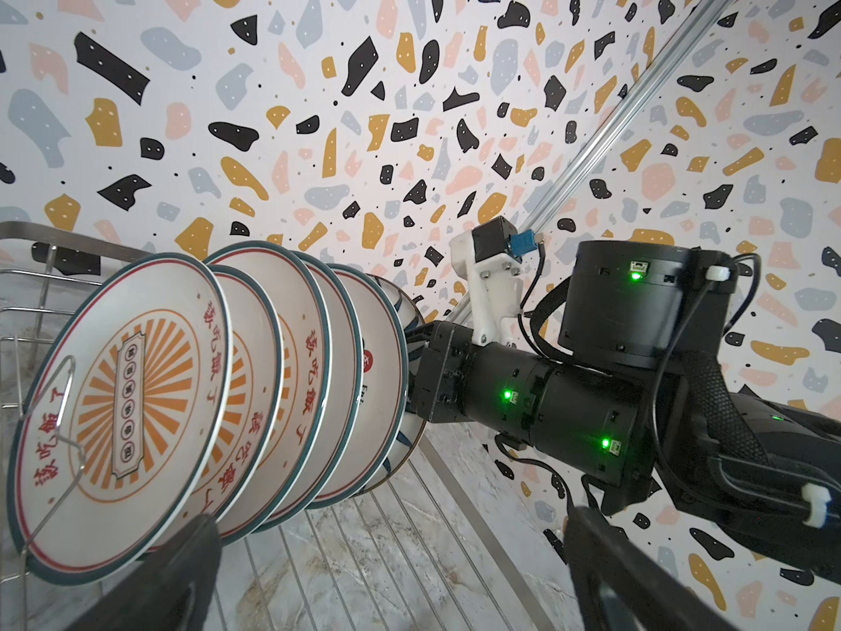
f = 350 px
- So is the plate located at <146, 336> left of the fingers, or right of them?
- left
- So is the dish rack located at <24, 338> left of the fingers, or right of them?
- left
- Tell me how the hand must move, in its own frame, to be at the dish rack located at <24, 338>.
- left 29.9 cm; down 4.6 cm; forward 20.0 cm
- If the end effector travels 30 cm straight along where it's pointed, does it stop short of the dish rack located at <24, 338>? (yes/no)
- no
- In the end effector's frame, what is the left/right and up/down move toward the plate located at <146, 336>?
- left 16.2 cm; down 2.1 cm
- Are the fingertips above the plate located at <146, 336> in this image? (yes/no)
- no
